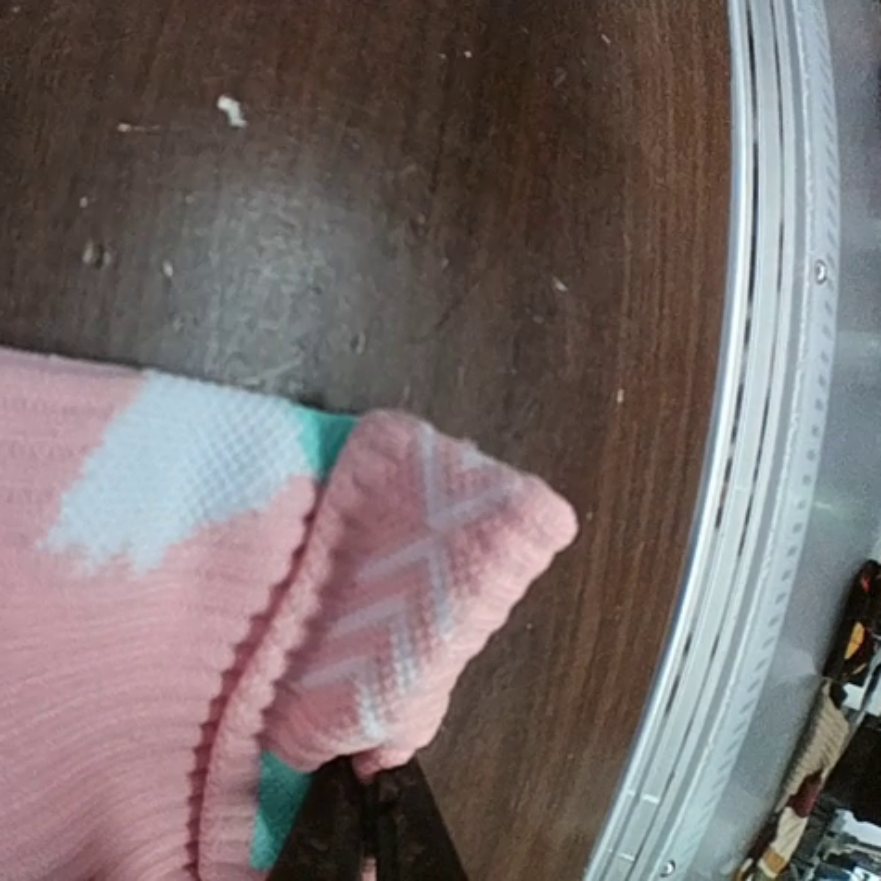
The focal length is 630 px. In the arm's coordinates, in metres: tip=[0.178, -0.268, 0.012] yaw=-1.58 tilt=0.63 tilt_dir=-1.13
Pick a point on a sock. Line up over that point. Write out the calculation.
Sock: pixel (71, 601)
Spot straight below the gripper: (329, 742)
Offset right in the picture ~ -0.040 m
Offset up in the picture ~ 0.040 m
Picture right, in the arm's axes = (cos(yaw), sin(yaw)) = (cos(-1.58), sin(-1.58)) = (-0.009, -1.000)
Picture up, in the arm's axes = (-sin(yaw), cos(yaw)) = (1.000, -0.009)
Move = offset right * picture right + offset up * picture up = -0.040 * (-0.009, -1.000) + 0.040 * (1.000, -0.009) = (0.040, 0.040) m
Goal = tip + move = (0.178, -0.268) + (0.040, 0.040) = (0.218, -0.228) m
Distance to move = sqrt(0.040**2 + 0.040**2) = 0.057 m
Lined up to begin with (within 0.02 m)? 0.057 >= 0.02, so no
